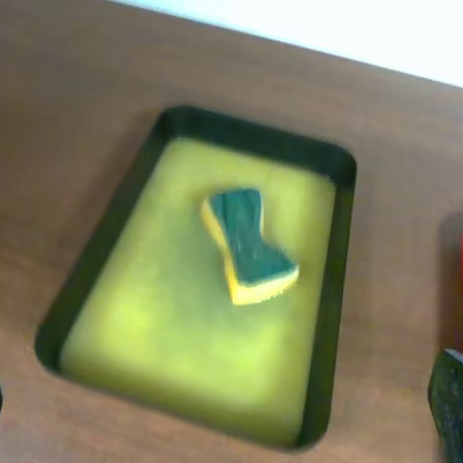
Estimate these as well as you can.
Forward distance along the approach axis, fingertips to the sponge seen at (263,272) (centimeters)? Approx. 20.9 cm
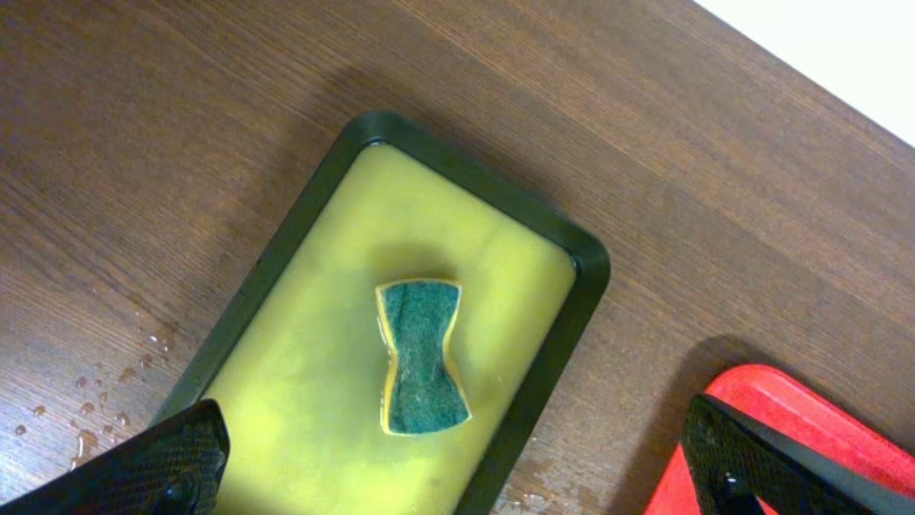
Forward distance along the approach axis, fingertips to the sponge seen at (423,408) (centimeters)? Approx. 13.9 cm
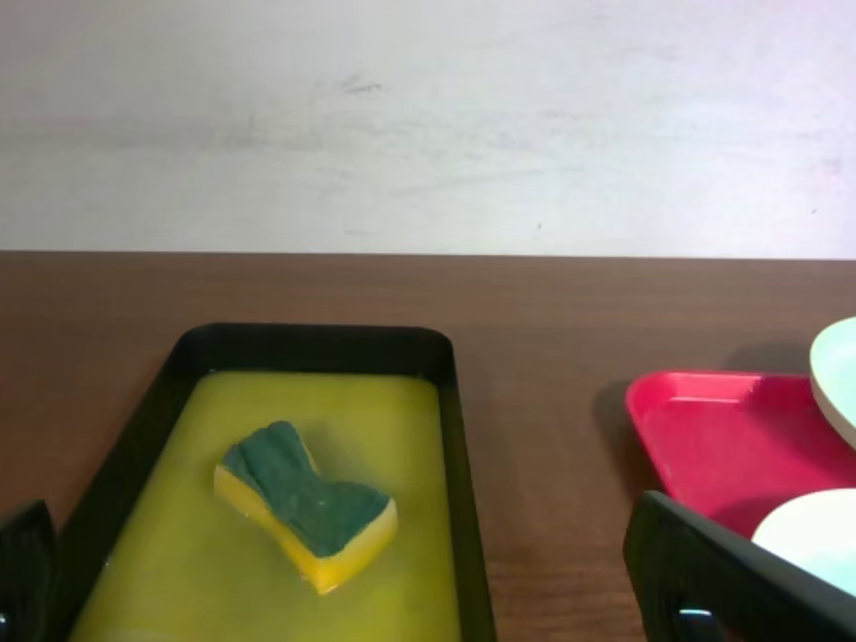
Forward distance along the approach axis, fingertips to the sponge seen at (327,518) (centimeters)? Approx. 13.7 cm
